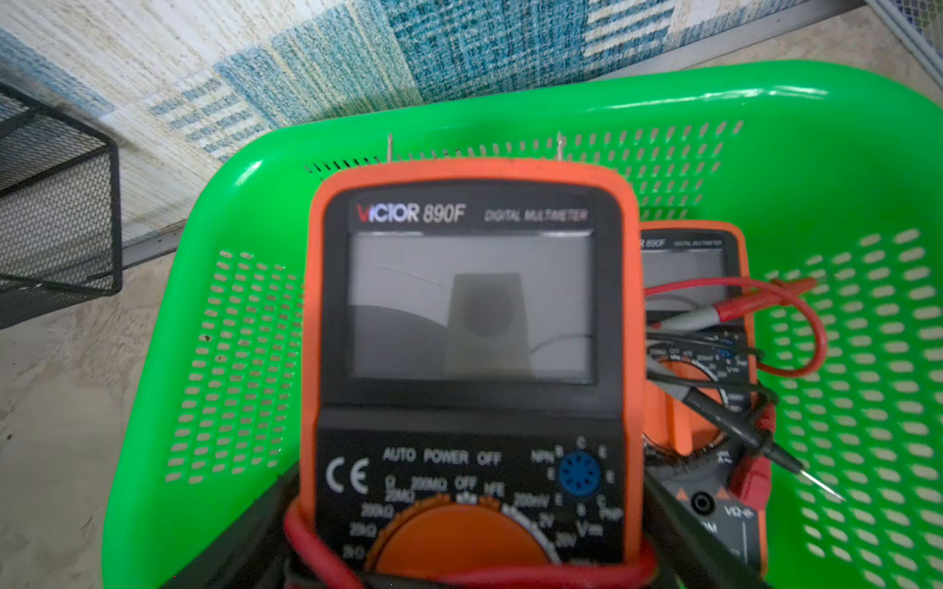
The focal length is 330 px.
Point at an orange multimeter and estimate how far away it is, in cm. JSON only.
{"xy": [410, 446], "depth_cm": 6.4}
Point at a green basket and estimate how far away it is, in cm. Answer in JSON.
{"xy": [800, 152], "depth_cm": 15.0}
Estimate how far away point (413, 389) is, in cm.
6.6
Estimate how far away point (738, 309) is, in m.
0.162
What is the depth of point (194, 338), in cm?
19.9
